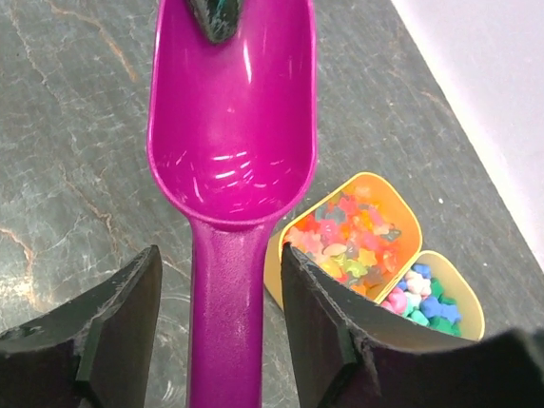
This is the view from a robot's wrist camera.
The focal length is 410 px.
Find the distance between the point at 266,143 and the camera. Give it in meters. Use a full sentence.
The point at 266,143 sits 0.161 meters from the camera.
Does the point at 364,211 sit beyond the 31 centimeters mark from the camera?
Yes.
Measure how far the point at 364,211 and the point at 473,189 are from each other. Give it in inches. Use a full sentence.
Measured point to point, the point at 364,211 and the point at 473,189 are 10.5 inches apart.
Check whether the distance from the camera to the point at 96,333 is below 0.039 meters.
No.
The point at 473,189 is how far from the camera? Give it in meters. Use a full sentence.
From the viewpoint of this photo, the point at 473,189 is 0.634 meters away.
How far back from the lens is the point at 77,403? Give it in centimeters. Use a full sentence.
Along the camera's viewing axis, the point at 77,403 is 6.0 centimeters out.
